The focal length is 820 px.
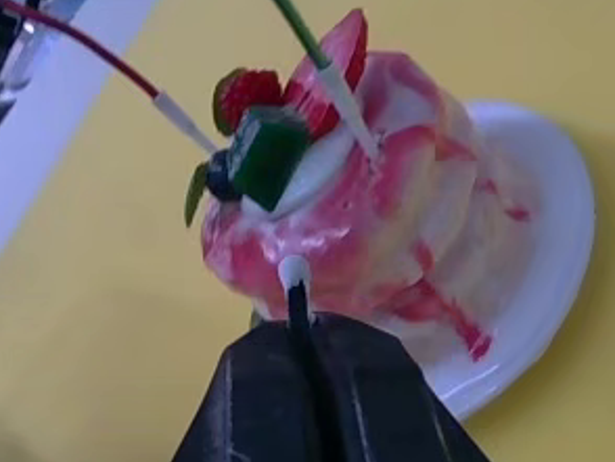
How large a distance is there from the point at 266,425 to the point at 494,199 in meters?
0.168

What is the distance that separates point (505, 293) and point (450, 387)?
0.029m

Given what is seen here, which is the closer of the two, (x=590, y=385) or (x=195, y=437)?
(x=195, y=437)

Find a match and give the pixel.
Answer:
(293, 287)

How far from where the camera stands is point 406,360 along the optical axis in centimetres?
8.1

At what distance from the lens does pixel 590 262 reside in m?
0.237

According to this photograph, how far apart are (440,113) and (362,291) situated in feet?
0.165

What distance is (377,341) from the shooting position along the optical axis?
0.279 ft

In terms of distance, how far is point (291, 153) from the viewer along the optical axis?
7.92 inches

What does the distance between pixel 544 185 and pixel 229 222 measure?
0.091m

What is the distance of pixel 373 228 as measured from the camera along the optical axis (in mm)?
205

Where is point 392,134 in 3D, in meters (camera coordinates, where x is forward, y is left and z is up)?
(0.209, -0.021, 0.024)

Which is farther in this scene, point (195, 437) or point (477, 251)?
point (477, 251)

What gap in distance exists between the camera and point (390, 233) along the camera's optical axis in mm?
207

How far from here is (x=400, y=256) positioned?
212mm

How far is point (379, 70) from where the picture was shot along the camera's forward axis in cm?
21.9

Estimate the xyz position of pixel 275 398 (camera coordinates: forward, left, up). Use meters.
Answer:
(0.075, 0.003, -0.016)
